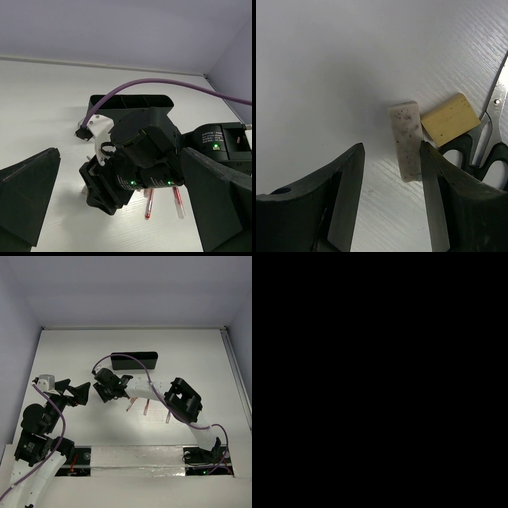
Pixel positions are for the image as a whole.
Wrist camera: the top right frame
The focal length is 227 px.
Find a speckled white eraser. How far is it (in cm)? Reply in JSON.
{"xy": [406, 140], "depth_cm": 15.3}
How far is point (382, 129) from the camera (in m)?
0.161
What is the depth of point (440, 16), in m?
0.141
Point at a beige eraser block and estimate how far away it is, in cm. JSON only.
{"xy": [450, 119], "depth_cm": 14.5}
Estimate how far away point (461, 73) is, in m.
0.148
